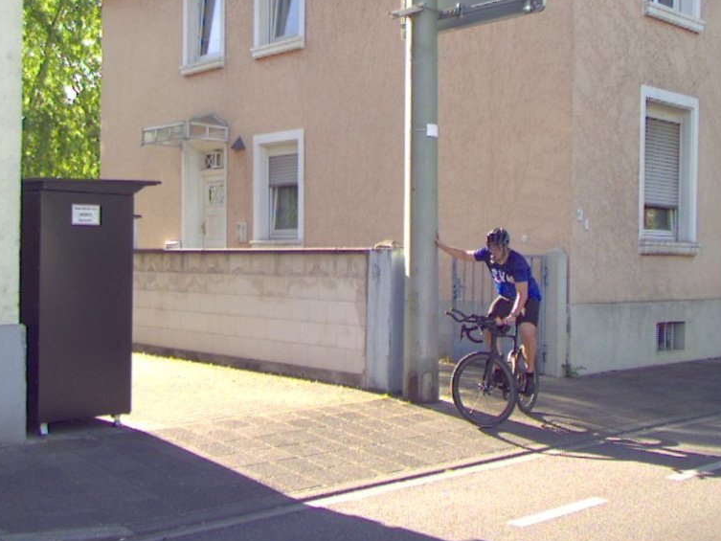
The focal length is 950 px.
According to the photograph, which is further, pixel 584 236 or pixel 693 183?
pixel 693 183

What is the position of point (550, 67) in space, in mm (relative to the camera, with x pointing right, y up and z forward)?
(2431, 2553, 12726)

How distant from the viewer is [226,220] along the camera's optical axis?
17470 mm

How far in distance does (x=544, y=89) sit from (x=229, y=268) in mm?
4713

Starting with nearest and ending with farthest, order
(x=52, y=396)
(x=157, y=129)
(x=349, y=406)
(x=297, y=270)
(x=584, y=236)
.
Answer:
(x=52, y=396), (x=349, y=406), (x=297, y=270), (x=584, y=236), (x=157, y=129)

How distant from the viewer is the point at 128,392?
30.8 ft

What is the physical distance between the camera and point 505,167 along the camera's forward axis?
43.3ft

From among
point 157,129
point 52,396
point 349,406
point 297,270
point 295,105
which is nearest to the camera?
point 52,396

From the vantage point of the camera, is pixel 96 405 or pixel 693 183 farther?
pixel 693 183

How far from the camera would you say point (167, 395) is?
9.16 meters

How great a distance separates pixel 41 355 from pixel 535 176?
25.2ft

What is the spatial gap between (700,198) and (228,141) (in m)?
8.00

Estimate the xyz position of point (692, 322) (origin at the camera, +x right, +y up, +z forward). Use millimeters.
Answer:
(4860, -733, 14716)

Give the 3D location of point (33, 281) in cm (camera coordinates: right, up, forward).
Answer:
(-260, -8, 731)

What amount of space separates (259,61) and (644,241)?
7.22 meters

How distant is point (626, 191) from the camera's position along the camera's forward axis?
1339 centimetres

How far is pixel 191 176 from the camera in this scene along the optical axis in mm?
18308

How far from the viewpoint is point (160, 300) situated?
13.0 meters

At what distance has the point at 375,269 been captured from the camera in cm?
1011

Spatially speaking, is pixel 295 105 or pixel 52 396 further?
pixel 295 105

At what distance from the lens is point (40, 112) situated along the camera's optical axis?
88.2 feet

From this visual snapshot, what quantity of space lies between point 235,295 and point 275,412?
3.51m

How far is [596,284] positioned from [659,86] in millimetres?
3090
